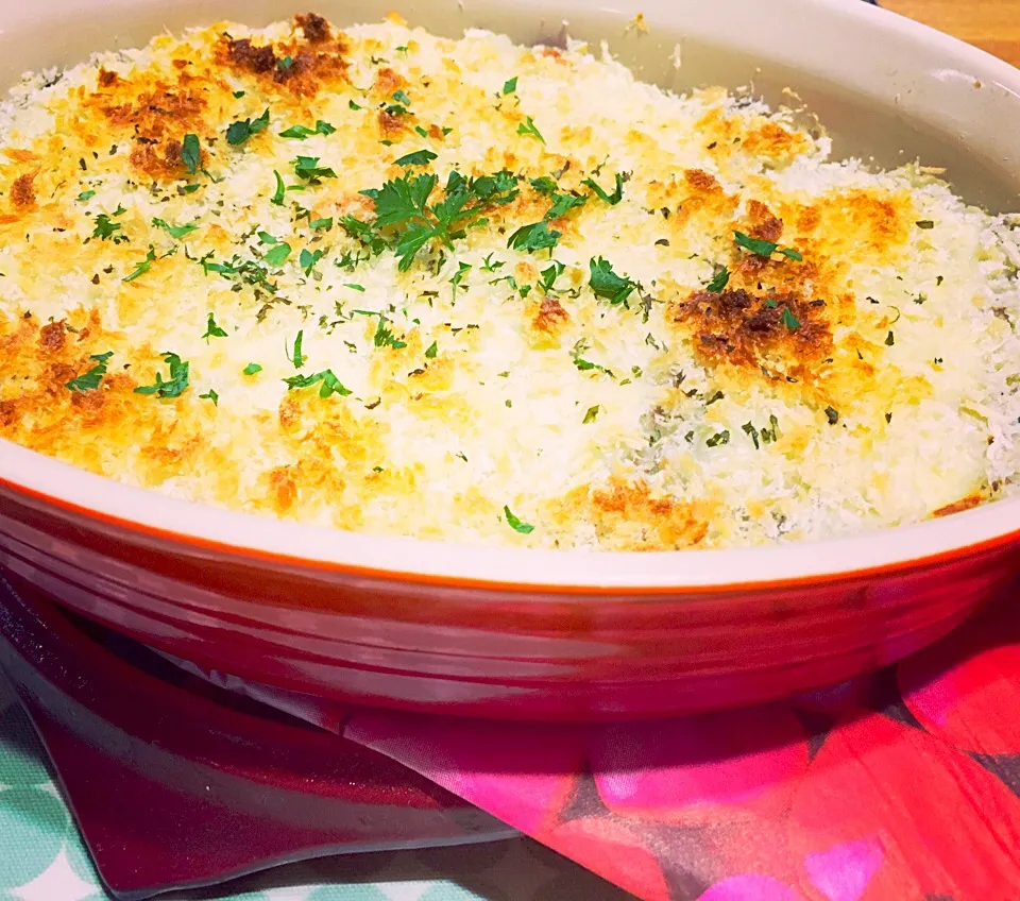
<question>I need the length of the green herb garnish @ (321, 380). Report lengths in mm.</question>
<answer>16 mm</answer>
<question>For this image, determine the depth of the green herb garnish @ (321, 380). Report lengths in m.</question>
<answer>0.355 m</answer>
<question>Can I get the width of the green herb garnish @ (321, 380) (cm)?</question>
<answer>0.6 cm</answer>
